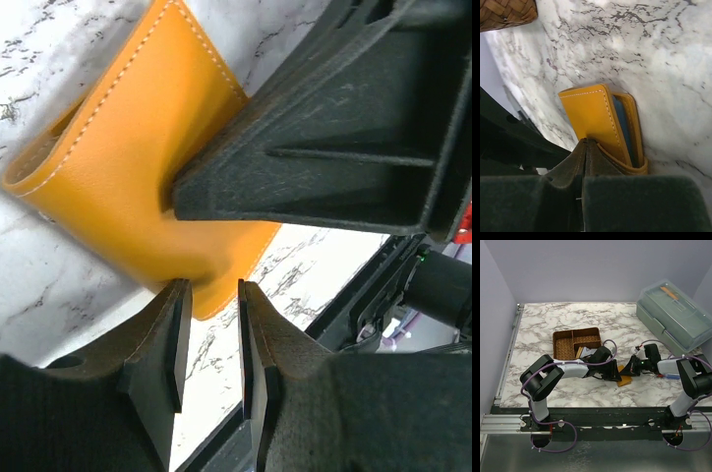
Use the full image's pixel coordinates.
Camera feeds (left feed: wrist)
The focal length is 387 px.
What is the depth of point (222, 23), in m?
0.137
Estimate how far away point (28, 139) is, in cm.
10.7
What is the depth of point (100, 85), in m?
0.101
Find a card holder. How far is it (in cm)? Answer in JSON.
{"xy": [130, 167], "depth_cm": 11.5}
